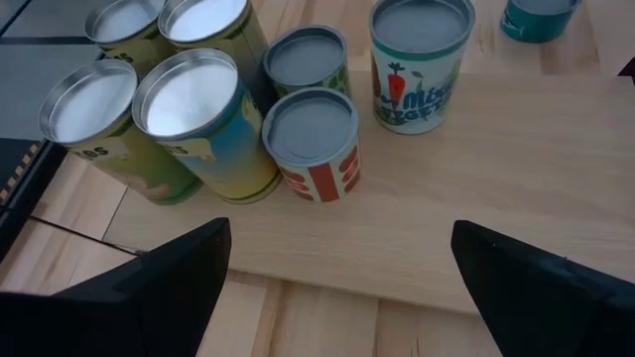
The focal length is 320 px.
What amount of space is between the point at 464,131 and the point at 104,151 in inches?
10.07

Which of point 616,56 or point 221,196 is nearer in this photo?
point 221,196

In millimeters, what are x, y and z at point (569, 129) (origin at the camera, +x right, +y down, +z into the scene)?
(188, -40, 240)

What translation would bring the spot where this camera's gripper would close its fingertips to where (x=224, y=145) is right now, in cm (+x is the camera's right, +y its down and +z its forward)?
(-6.7, -4.1, 8.4)

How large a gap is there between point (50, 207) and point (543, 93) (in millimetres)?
488

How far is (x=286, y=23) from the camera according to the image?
417mm

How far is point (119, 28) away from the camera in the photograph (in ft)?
0.760

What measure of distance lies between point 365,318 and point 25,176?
1.265ft

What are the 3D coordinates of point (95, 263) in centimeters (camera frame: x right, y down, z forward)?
(-21.2, 7.7, 30.1)

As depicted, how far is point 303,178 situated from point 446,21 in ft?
0.452

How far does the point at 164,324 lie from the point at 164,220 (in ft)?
0.708

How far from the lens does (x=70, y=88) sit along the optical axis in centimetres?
20.3

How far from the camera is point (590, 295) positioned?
0.198ft

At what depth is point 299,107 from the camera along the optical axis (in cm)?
22.5

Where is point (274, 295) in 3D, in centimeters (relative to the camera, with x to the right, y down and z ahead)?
(-3.7, 9.2, 26.2)

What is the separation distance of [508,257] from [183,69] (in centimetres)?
19.8

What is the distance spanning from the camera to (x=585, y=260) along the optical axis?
19.8 cm

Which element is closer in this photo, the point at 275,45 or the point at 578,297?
the point at 578,297

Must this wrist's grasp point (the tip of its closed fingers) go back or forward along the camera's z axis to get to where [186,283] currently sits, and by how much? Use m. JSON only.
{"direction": "back", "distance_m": 0.033}

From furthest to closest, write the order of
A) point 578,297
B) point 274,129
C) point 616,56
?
point 616,56 > point 274,129 > point 578,297

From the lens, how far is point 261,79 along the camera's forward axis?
9.72 inches

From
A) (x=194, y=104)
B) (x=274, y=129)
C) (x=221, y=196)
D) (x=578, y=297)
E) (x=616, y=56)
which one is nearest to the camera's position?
(x=578, y=297)

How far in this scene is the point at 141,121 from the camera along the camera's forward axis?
0.185m

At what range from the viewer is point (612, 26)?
327 millimetres

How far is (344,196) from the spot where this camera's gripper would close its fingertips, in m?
0.137

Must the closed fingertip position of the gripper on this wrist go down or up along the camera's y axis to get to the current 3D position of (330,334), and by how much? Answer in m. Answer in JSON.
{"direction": "down", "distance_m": 0.097}
